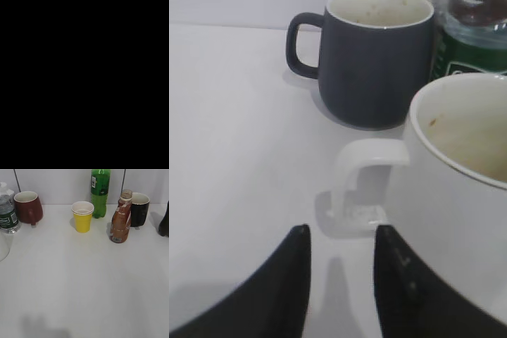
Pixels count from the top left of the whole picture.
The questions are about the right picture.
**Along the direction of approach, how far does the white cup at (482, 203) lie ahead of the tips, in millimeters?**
12 millimeters

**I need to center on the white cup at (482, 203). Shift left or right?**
right

